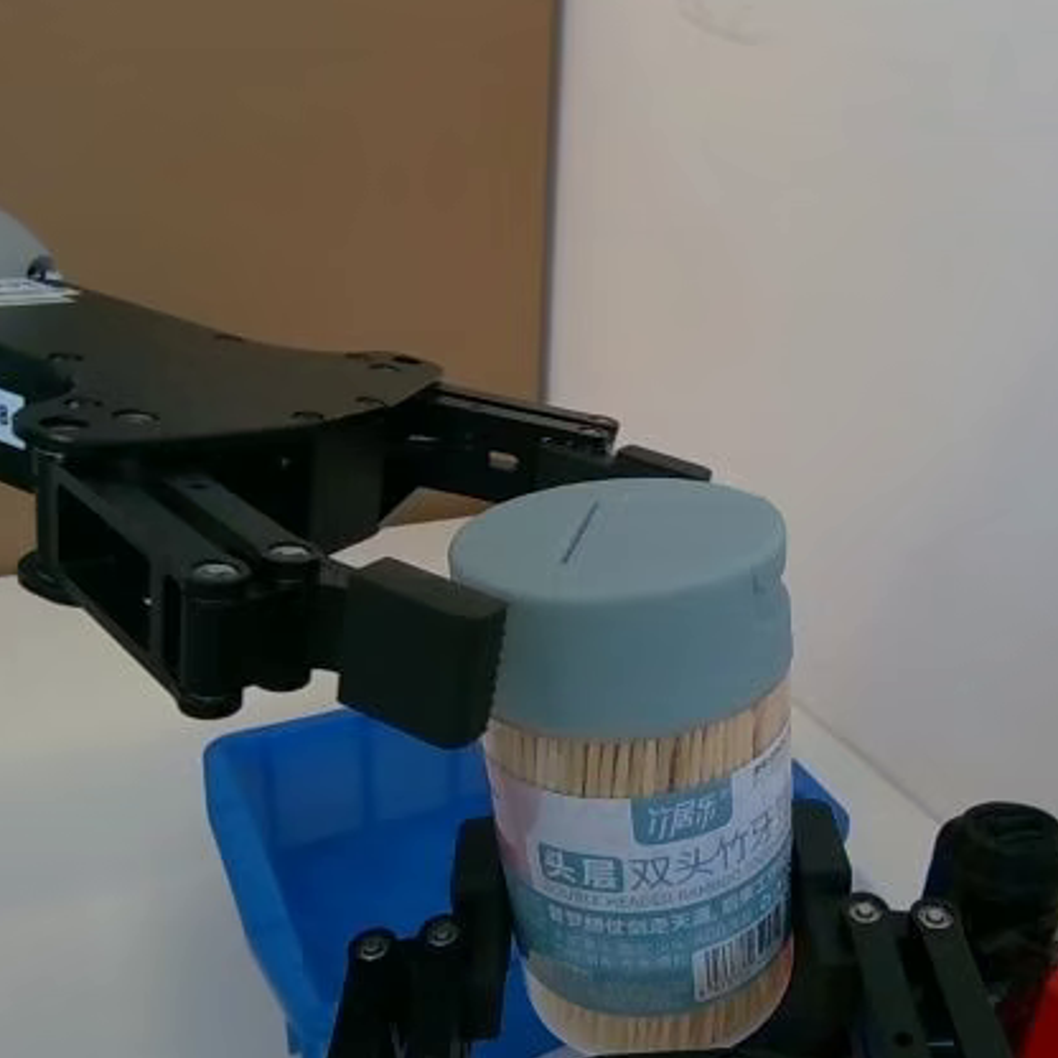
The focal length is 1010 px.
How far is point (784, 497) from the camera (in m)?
0.62
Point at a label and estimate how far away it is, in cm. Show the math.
Pixel: (647, 901)
Endpoints: (513, 894), (788, 863)
Size in pixels = √((788 - 513)² + (894 - 863)²) = 277 px
Real size ≈ 3.9 cm
Distance = focal length × real size / size in pixels = 1010 × 3.9 / 277 = 14.2 cm
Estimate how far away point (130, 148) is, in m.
0.67
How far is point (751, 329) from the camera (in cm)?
62.3
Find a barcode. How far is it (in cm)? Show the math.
Pixel: (726, 965)
Endpoints: (695, 982), (782, 931)
Size in pixels = √((782 - 695)² + (982 - 931)²) = 101 px
Real size ≈ 1.5 cm
Distance = focal length × real size / size in pixels = 1010 × 1.5 / 101 = 15.0 cm
